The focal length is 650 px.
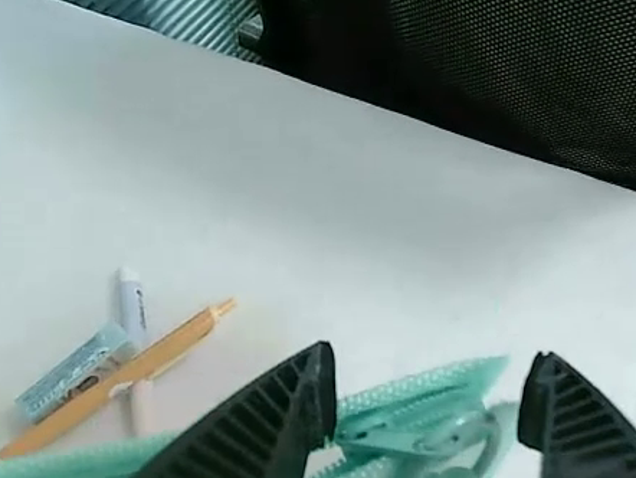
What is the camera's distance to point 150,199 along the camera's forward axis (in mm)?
402

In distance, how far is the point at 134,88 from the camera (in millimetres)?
453

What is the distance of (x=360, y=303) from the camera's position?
358mm

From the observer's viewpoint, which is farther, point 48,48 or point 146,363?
point 48,48

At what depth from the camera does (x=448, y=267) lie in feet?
1.207

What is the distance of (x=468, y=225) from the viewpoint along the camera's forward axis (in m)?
0.383

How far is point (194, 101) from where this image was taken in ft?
1.457

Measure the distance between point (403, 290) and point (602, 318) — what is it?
0.111 meters

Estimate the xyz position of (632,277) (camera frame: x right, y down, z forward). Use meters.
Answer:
(0.181, 0.022, 0.359)

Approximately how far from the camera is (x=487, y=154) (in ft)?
1.349

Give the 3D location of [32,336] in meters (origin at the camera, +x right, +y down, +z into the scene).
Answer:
(-0.148, 0.051, 0.355)

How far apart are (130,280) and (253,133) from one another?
0.408ft

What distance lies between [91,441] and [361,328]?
0.470ft

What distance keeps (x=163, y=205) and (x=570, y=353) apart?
24.9 cm

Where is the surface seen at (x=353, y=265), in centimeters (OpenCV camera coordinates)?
(2.0, 1.5, 37.1)

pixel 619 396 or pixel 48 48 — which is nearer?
pixel 619 396

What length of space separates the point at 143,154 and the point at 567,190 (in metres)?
0.266

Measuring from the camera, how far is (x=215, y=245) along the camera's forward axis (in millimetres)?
382

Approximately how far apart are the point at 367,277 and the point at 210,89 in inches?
6.95

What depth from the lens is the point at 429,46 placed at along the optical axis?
0.446 metres
